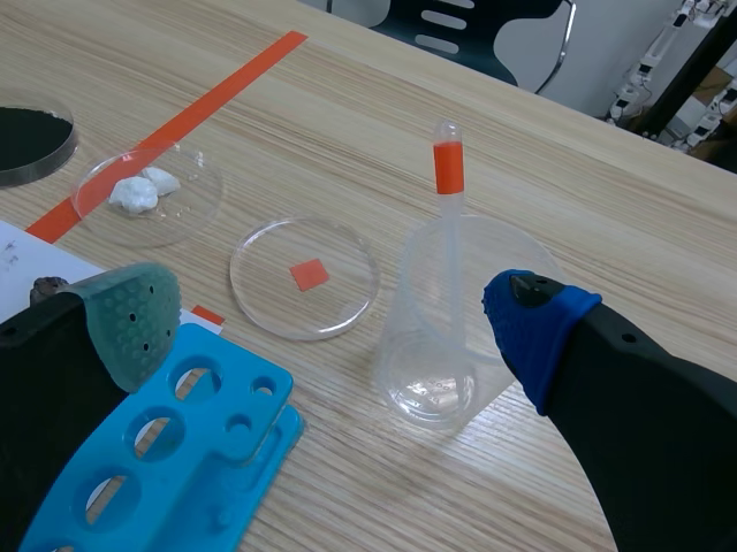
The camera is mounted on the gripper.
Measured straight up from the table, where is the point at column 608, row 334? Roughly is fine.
17 centimetres
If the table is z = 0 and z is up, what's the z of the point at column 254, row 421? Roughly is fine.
7 centimetres
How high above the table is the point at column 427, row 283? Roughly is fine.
8 centimetres
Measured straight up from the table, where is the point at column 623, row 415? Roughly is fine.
17 centimetres
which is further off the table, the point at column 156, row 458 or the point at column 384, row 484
The point at column 156, row 458
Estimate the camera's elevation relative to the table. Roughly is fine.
24 centimetres
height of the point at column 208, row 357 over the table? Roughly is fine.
7 centimetres
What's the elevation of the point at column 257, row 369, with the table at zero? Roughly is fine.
7 centimetres
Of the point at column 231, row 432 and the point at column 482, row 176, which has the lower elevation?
The point at column 482, row 176
